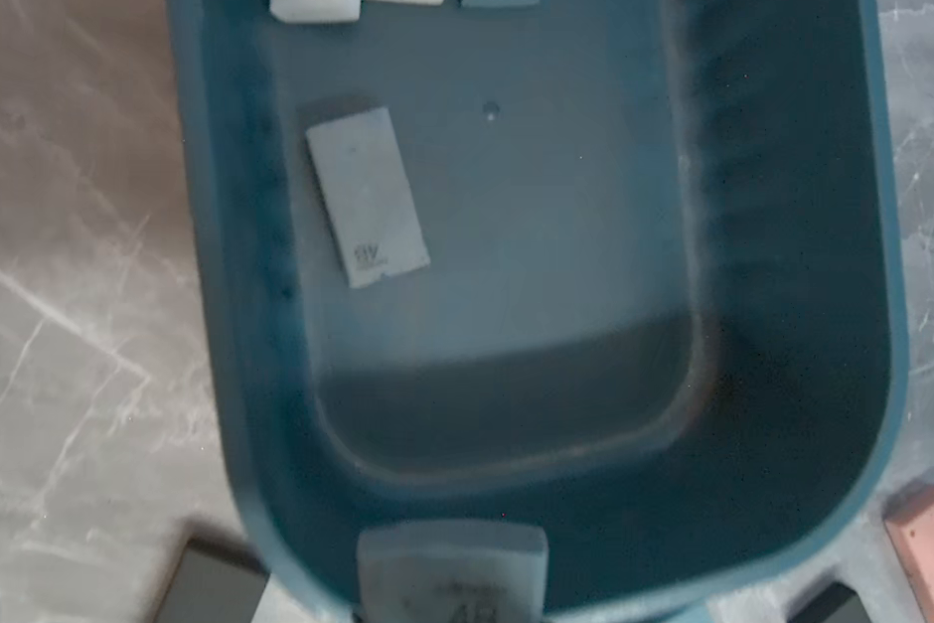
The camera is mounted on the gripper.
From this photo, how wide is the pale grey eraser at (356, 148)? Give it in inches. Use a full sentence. The breadth of the pale grey eraser at (356, 148) is about 1.0 in.
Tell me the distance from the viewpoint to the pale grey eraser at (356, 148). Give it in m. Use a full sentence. From the lens, the pale grey eraser at (356, 148) is about 0.191 m away.
